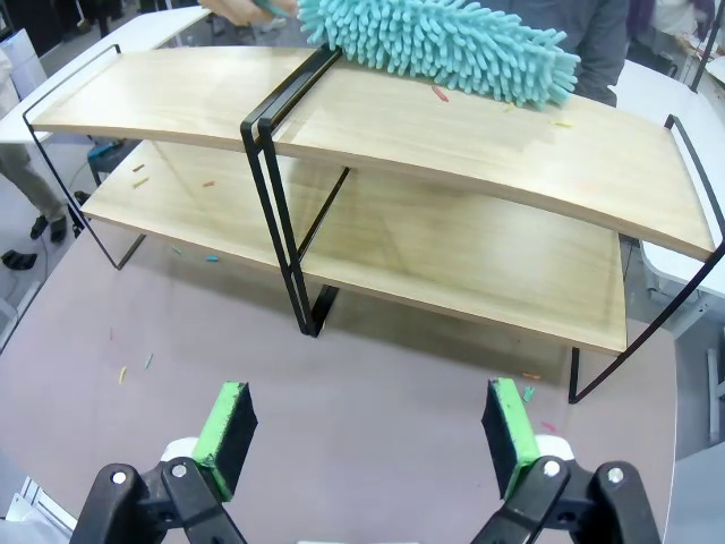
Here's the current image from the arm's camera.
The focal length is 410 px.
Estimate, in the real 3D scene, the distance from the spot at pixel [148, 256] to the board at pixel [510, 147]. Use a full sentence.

The distance from the spot at pixel [148, 256] to the board at pixel [510, 147] is 65.7 cm.

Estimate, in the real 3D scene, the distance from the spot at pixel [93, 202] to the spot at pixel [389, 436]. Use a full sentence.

The distance from the spot at pixel [93, 202] to the spot at pixel [389, 436] is 58.6 cm.

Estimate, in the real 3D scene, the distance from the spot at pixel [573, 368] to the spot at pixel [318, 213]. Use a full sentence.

The distance from the spot at pixel [573, 368] to the spot at pixel [318, 213] is 43.5 cm.

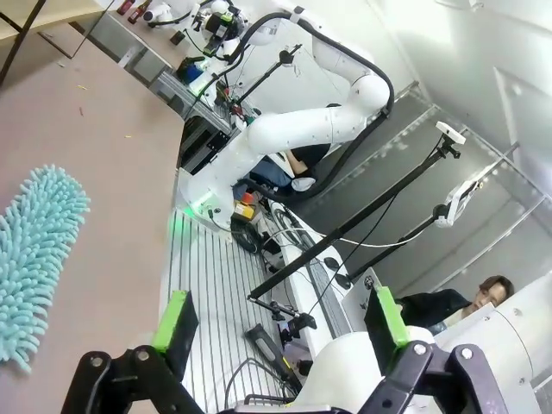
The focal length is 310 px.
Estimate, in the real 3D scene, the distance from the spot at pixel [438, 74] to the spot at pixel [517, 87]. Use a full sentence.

The distance from the spot at pixel [438, 74] to the spot at pixel [517, 87] is 124.2 cm.

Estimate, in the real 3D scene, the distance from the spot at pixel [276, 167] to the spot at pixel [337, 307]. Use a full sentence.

The distance from the spot at pixel [276, 167] to the spot at pixel [337, 307] is 157.3 cm.

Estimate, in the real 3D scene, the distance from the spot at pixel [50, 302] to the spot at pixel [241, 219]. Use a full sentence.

The distance from the spot at pixel [50, 302] to the spot at pixel [241, 219] is 87.9 cm.

